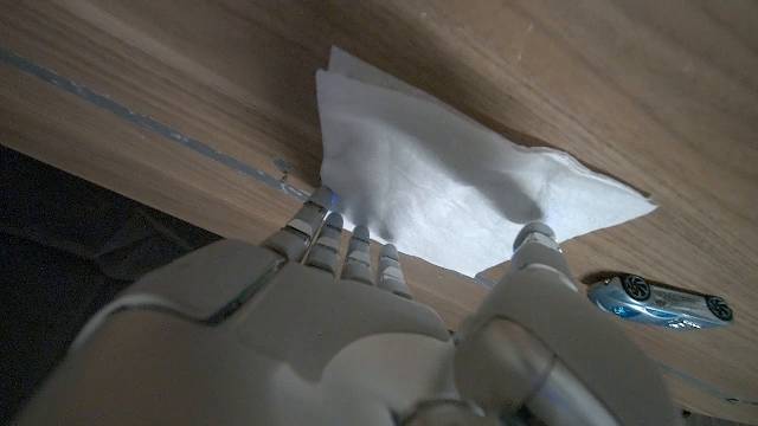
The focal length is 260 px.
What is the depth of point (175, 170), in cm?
23.6
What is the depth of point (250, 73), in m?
0.120
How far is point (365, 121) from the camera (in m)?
0.108
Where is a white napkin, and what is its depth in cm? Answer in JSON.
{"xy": [438, 166], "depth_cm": 11.9}
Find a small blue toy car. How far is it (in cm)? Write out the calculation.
Pixel: (657, 299)
Endpoints: (651, 324), (662, 283)
Span in pixels = sqrt((662 - 651)^2 + (324 - 283)^2) = 42 px
Actual span ≈ 2.6 cm
Depth = focal length * actual span / span in pixels = 260 * 2.6 / 42 = 16.1 cm
